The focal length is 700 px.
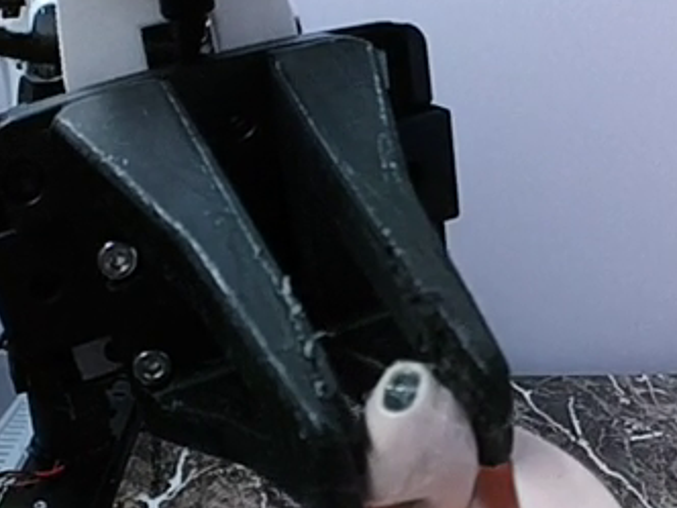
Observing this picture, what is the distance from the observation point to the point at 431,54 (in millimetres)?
659

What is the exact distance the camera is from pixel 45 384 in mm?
141

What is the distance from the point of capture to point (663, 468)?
0.530 metres

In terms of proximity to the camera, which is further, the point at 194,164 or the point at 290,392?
the point at 194,164

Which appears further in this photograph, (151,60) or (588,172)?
(588,172)

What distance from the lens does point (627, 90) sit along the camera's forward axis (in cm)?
68.2

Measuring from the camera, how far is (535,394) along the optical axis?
2.156 ft

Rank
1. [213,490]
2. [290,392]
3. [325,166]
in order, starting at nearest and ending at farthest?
[290,392], [325,166], [213,490]

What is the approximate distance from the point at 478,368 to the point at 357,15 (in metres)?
0.618

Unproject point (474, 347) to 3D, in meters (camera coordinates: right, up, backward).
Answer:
(0.015, -0.010, -0.076)

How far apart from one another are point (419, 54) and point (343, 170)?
64mm

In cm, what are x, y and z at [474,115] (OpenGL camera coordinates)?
(13.3, 13.9, -67.8)

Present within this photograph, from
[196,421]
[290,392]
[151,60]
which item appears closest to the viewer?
[290,392]

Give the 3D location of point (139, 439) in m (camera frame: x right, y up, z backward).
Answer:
(-0.166, -0.150, -0.550)

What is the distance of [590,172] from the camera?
70.2 cm

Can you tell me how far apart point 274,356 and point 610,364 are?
0.766 meters

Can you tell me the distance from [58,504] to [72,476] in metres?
0.037

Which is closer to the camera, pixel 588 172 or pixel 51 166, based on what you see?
pixel 51 166

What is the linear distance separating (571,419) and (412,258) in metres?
0.589

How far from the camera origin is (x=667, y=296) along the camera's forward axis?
74.7 centimetres

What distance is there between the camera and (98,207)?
123mm

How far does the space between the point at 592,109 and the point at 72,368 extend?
651mm

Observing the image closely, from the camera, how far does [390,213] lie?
90 millimetres
